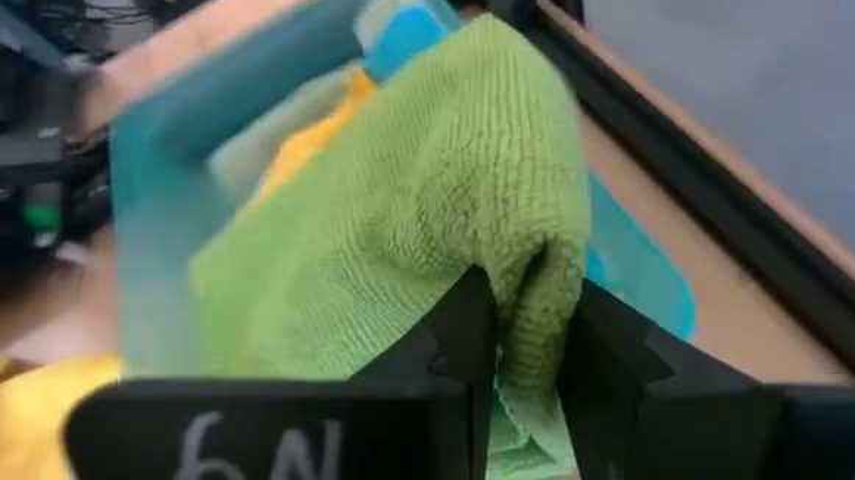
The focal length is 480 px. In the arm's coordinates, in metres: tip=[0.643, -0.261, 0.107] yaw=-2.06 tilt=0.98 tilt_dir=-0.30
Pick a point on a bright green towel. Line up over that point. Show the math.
Bright green towel: pixel (427, 202)
Spot straight below the gripper: (512, 294)
Error right in the picture ≈ -0.018 m
Error up in the picture ≈ 0.022 m
Picture right, in the arm's axes = (cos(yaw), sin(yaw)) = (cos(-2.06), sin(-2.06)) = (-0.470, -0.883)
Picture up, in the arm's axes = (-sin(yaw), cos(yaw)) = (0.883, -0.470)
Move = error right · picture right + error up · picture up = -0.018 · (-0.470, -0.883) + 0.022 · (0.883, -0.470) = (0.028, 0.006) m
Goal = tip + move = (0.643, -0.261) + (0.028, 0.006) = (0.671, -0.255) m
Distance to move = √(0.028² + 0.006²) = 0.029 m
Lined up before the move (within 0.02 m)? 0.029 ≥ 0.02, so no
